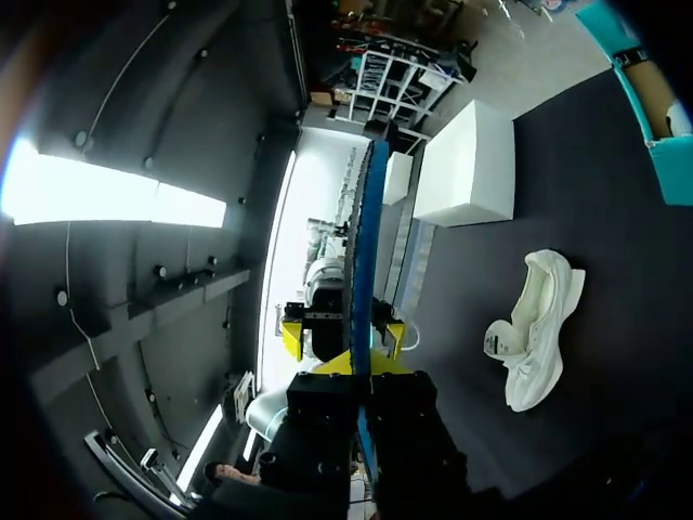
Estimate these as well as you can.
Q: distance between the point at column 383, row 79 and the point at column 354, row 329?
A. 1.9 meters
B. 0.9 meters
C. 3.9 meters
D. 0.4 meters
=> C. 3.9 meters
Which of these is closer to the viewer: the point at column 537, row 144 or the point at column 282, row 210?
A. the point at column 282, row 210
B. the point at column 537, row 144
=> B. the point at column 537, row 144
Work out how far the point at column 245, row 190 is from the point at column 282, row 210.
A. 1.0 meters
B. 6.0 meters
C. 3.3 meters
D. 1.8 meters
=> A. 1.0 meters
Quick sanity check: the point at column 354, row 329 more than 0.2 meters out from the camera?
A. No
B. Yes
=> A. No
What depth does the camera see the point at column 245, row 190 at?
A. 4.3 meters
B. 3.0 meters
=> A. 4.3 meters
How much extra depth does the point at column 259, row 160 have over the point at column 421, row 380?
A. 1.8 meters
B. 4.3 meters
C. 1.2 meters
D. 2.8 meters
=> B. 4.3 meters
